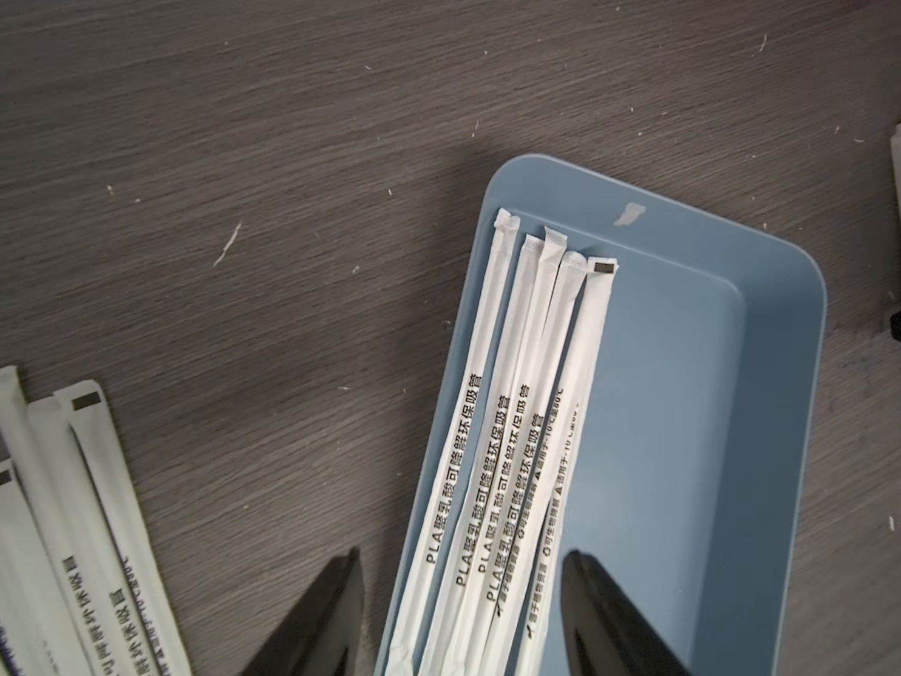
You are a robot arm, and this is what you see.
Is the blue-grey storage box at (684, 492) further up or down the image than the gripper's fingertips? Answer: up
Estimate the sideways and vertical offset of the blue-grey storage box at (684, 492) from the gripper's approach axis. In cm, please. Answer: 13.1 cm to the right and 8.0 cm down
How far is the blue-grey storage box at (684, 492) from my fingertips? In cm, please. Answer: 18.8 cm
